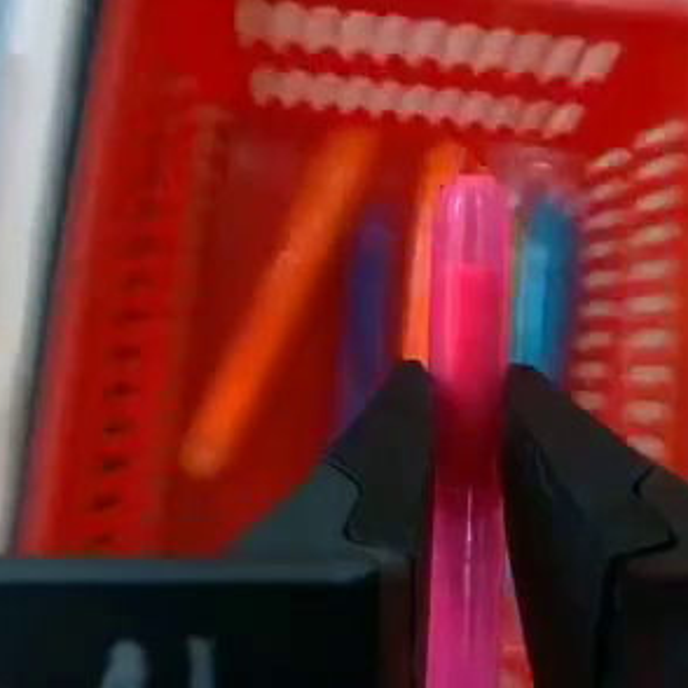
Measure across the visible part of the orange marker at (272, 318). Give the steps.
Physical size ≈ 9.1 cm
Opposite edges: (201, 476), (359, 129)
Size in pixels = √((359 - 201)² + (476 - 129)²) = 381 px
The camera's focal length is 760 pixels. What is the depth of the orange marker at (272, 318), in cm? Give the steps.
Distance from the camera = focal length · physical size / size in pixels = 760 · 9.1 / 381 = 18.2 cm
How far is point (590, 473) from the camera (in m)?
0.074
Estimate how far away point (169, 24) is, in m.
0.152
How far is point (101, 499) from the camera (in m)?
0.146
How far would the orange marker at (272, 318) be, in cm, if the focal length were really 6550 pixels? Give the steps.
Distance from the camera = focal length · physical size / size in pixels = 6550 · 9.1 / 381 = 156.4 cm
